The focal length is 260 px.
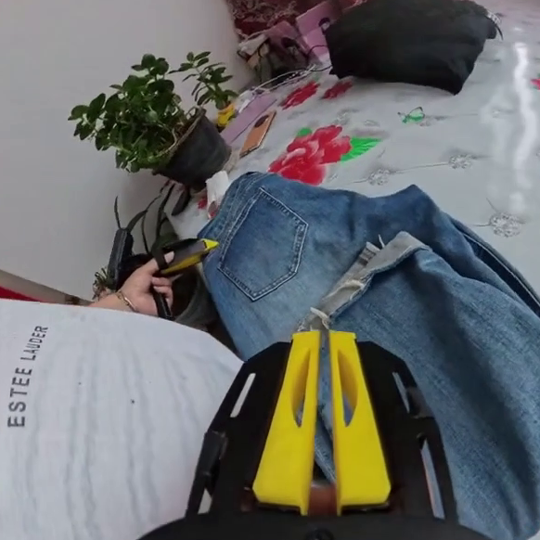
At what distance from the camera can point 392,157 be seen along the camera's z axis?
0.322 metres

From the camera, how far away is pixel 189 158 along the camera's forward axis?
611mm

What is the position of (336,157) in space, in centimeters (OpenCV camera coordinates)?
(9.8, -18.2, 39.9)

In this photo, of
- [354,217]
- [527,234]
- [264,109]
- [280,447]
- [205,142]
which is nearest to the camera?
[280,447]

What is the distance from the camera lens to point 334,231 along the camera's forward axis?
31.6 cm

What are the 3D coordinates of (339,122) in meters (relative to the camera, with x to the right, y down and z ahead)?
(0.116, -0.280, 0.453)

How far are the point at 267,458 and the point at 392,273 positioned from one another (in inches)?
8.36

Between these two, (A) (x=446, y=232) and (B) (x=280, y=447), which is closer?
(B) (x=280, y=447)

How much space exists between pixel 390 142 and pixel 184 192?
2.077 feet

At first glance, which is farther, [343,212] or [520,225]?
[343,212]

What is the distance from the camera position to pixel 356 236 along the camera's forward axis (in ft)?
0.958

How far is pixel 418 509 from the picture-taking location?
36mm

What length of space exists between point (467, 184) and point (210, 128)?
23.07 inches

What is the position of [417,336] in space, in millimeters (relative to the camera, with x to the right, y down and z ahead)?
(120, 49, 185)

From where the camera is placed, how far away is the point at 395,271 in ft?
0.744

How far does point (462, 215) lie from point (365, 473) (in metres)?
0.265

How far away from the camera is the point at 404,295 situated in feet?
0.691

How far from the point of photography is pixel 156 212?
1019 mm

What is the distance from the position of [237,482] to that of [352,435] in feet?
0.114

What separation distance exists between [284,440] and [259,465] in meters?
0.011

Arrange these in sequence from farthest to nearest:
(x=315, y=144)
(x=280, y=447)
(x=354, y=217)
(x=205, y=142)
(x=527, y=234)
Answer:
(x=205, y=142) > (x=315, y=144) > (x=354, y=217) > (x=527, y=234) > (x=280, y=447)

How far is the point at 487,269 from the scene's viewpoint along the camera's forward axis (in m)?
0.173

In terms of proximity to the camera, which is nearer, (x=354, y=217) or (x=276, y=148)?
(x=354, y=217)
